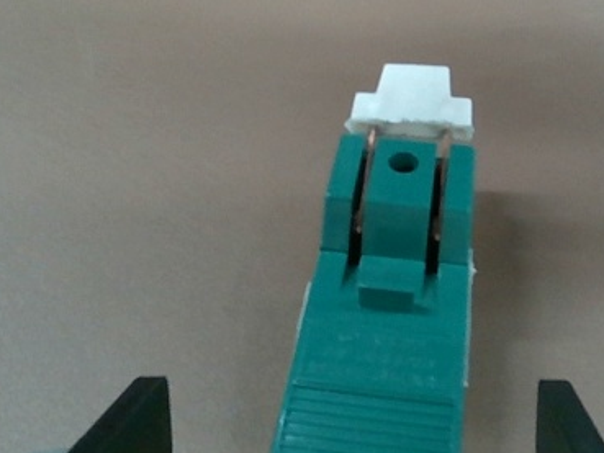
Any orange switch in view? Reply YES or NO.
NO.
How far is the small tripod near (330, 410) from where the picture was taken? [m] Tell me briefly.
This image doesn't seem to have a small tripod in it.
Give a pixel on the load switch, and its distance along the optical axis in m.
(374, 406), 0.151 m
